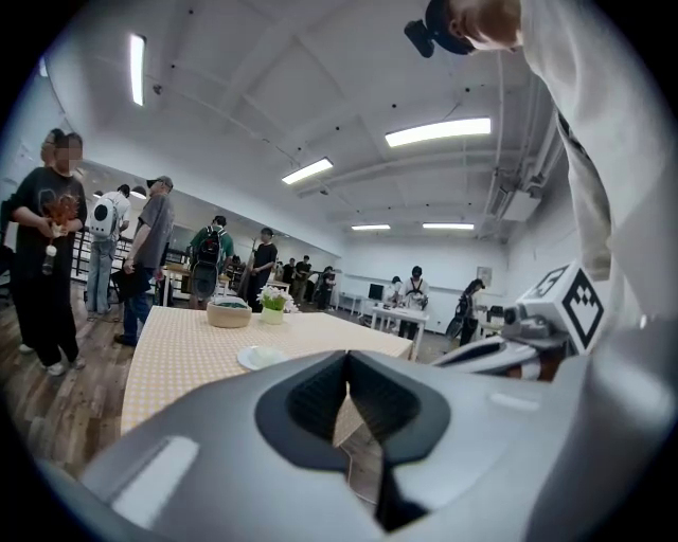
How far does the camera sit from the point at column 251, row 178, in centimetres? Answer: It's 322.7 centimetres away.
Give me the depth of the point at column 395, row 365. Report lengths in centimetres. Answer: Depth: 7.7 centimetres.
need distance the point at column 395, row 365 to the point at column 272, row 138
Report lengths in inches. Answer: Straight line: 158.5 inches.
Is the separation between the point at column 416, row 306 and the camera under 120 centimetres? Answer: No.
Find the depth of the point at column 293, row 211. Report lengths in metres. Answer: Somewhere near 4.380 metres.
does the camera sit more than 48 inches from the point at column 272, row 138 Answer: Yes.
